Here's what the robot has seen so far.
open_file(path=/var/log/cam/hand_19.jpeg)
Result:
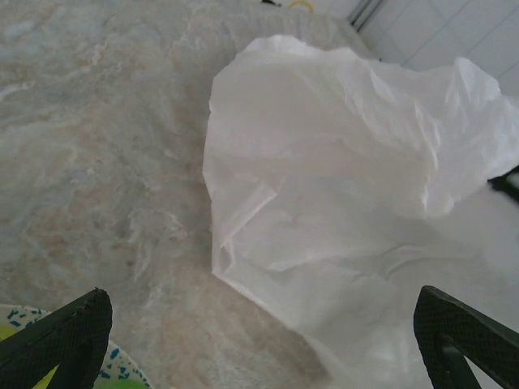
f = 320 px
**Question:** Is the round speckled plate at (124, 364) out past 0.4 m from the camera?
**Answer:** nope

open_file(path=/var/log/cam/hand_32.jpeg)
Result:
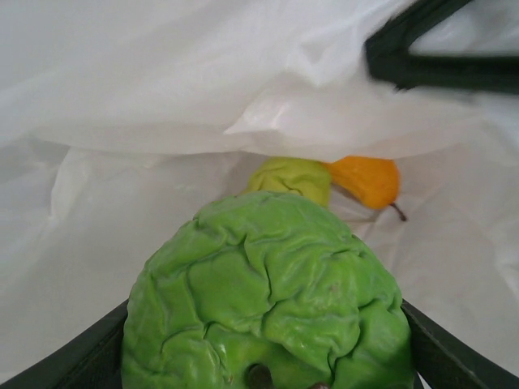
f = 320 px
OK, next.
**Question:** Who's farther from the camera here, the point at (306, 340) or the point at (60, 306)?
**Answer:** the point at (60, 306)

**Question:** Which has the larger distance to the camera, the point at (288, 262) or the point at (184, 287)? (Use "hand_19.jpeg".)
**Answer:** the point at (288, 262)

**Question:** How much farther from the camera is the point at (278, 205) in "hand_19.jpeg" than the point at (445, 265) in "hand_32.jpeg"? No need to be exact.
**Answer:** 0.07 m

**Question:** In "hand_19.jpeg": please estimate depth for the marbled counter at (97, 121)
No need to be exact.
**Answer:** 0.30 m

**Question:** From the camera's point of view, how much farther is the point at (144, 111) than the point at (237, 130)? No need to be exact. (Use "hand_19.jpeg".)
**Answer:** 0.06 m

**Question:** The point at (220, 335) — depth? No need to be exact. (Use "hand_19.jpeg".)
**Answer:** 0.26 m

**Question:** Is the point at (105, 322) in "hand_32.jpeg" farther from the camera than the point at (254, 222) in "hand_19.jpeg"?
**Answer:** nope

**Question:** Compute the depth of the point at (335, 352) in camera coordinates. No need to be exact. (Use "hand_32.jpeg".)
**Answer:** 0.07 m

